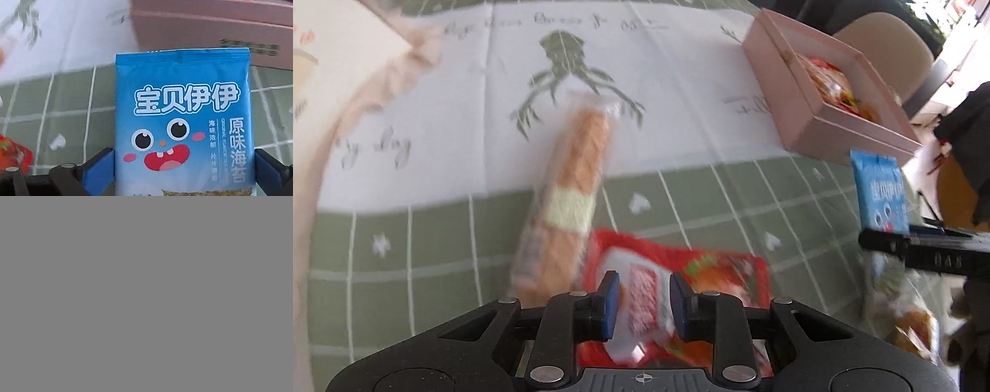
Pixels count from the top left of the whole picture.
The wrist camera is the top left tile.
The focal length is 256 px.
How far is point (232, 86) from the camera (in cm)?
12.7
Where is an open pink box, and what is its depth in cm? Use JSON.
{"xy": [247, 32], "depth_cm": 18.8}
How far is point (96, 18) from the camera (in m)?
0.28
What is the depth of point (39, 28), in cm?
28.5
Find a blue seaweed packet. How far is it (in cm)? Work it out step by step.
Position in the image: (185, 120)
Opposite edges: (115, 140), (252, 135)
Size in pixels = sqrt((252 - 115)^2 + (140 - 135)^2) = 137 px
Actual size: about 6.9 cm
Distance = focal length * actual size / size in pixels = 256 * 6.9 / 137 = 12.9 cm
